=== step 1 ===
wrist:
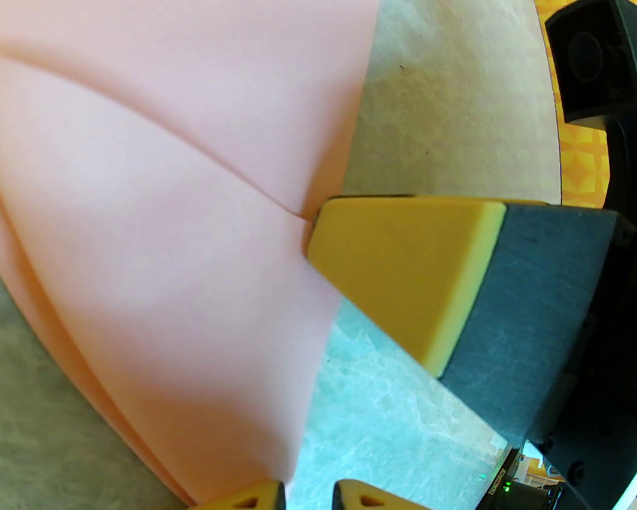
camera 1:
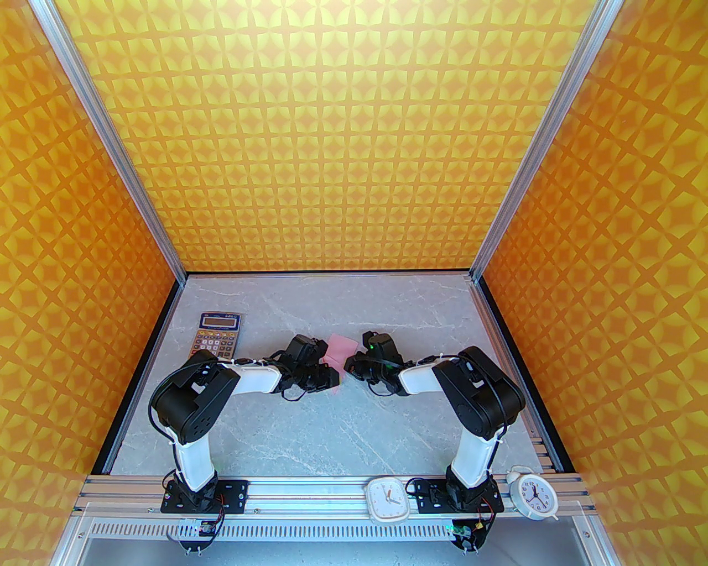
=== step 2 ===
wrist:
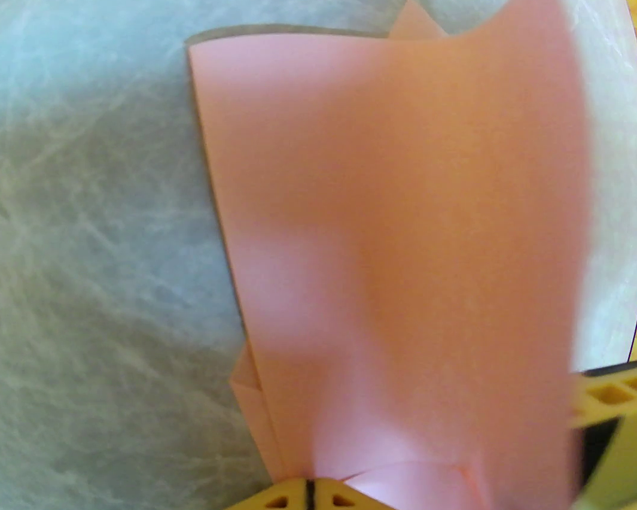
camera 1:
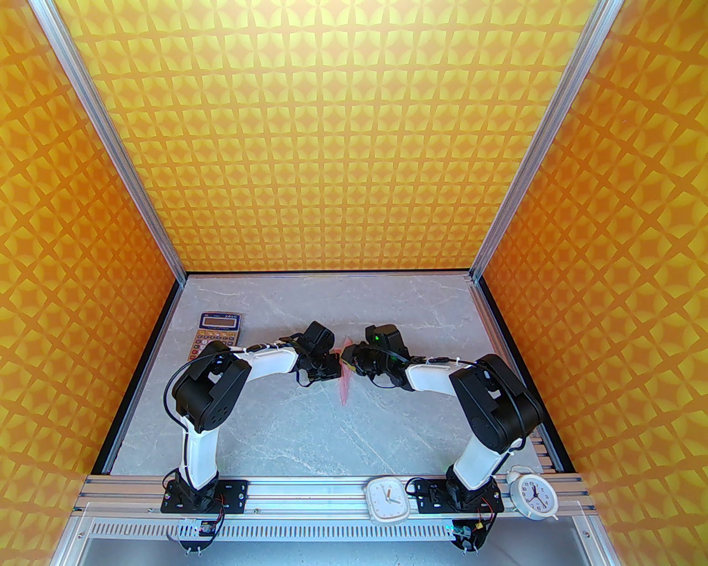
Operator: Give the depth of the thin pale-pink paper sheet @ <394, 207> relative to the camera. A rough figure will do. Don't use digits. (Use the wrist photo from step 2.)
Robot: Three inches.
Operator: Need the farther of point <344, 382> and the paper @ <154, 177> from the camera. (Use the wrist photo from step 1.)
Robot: Point <344, 382>.
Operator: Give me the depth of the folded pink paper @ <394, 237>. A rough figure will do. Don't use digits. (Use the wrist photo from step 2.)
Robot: Three inches.
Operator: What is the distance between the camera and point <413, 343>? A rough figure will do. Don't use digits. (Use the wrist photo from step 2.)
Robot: Three inches.
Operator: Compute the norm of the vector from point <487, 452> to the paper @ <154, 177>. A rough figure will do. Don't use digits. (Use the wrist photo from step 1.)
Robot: Thirteen inches.
